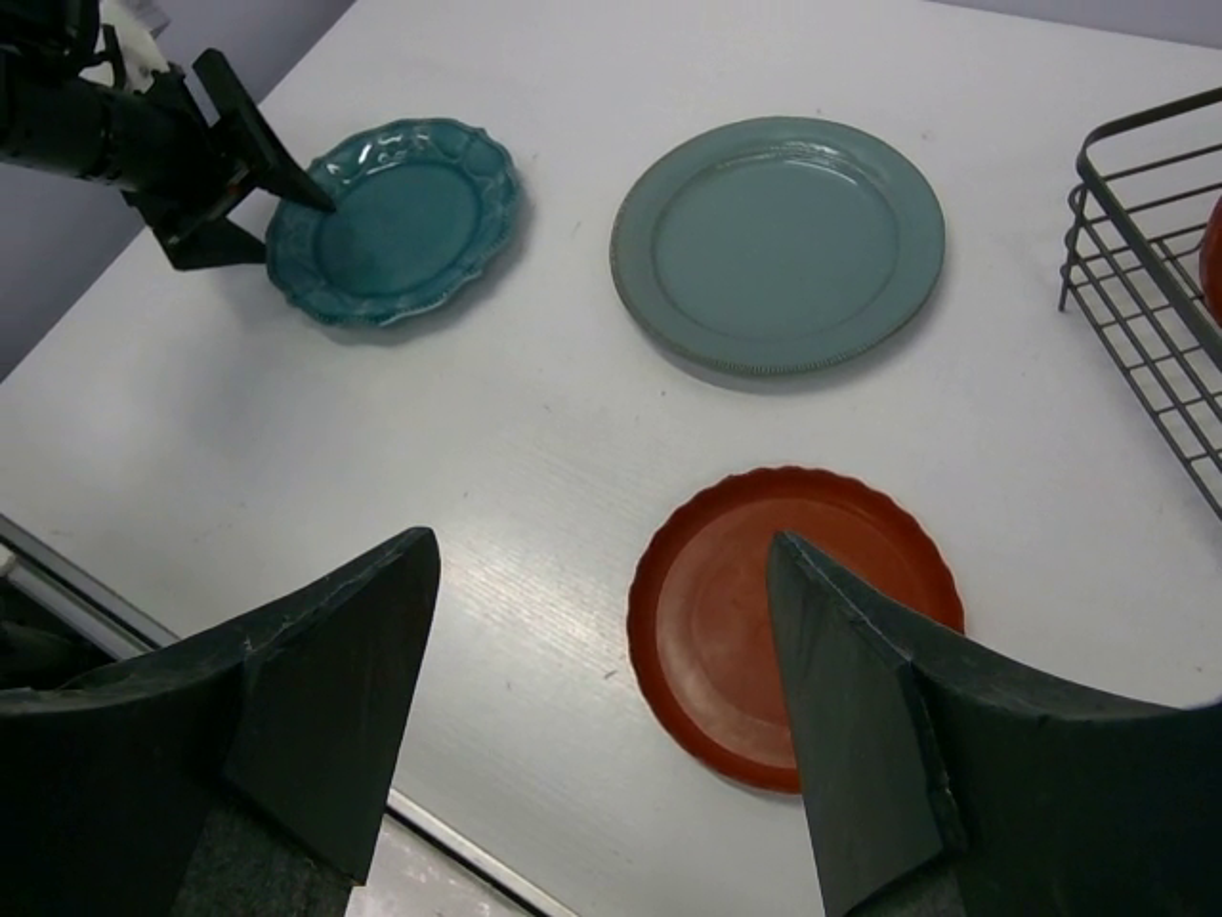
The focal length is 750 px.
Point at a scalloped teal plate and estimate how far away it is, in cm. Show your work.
Location: (422, 191)
Endpoints: (269, 262), (516, 183)
Size in the image = √((516 - 269)² + (262 - 183)²) = 259 px
True size ≈ 19.9 cm
Depth = focal length · true size / size in the image = 750 · 19.9 / 259 = 57.6 cm
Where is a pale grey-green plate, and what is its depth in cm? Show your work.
Location: (778, 243)
Endpoints: (611, 246), (944, 246)
Size in the image = 944 - 611 = 333 px
True size ≈ 21.9 cm
Depth = focal length · true size / size in the image = 750 · 21.9 / 333 = 49.3 cm
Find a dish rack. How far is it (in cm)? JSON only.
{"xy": [1148, 191], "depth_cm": 49.1}
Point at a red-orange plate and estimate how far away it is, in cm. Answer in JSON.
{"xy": [701, 648], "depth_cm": 40.6}
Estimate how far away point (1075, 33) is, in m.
0.56
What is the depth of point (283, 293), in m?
0.55
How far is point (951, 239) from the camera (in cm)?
50.0
